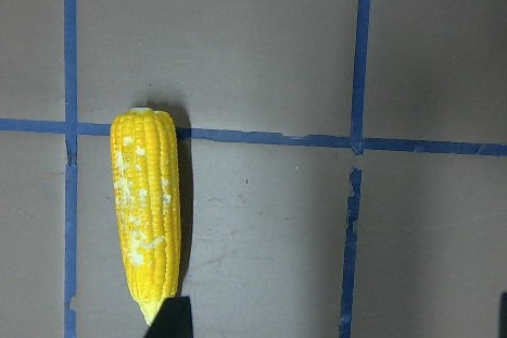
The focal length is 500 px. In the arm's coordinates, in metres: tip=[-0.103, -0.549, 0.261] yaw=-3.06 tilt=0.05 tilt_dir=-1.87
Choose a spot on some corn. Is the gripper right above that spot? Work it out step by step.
Corn: at (146, 211)
Going straight down, the gripper lands at: (313, 172)
Error right in the picture ≈ -0.130 m
Error up in the picture ≈ -0.020 m
Picture right, in the arm's axes = (cos(yaw), sin(yaw)) = (cos(-3.06), sin(-3.06)) = (-0.997, -0.082)
Picture up, in the arm's axes = (-sin(yaw), cos(yaw)) = (0.082, -0.997)
Move = error right * picture right + error up * picture up = -0.130 * (-0.997, -0.082) + (-0.020) * (0.082, -0.997) = (0.128, 0.031) m
Goal = tip + move = (-0.103, -0.549) + (0.128, 0.031) = (0.025, -0.518) m
Distance to move = sqrt(0.128^2 + 0.031^2) = 0.132 m
Lined up (within 0.02 m)? 0.132 >= 0.02, so no
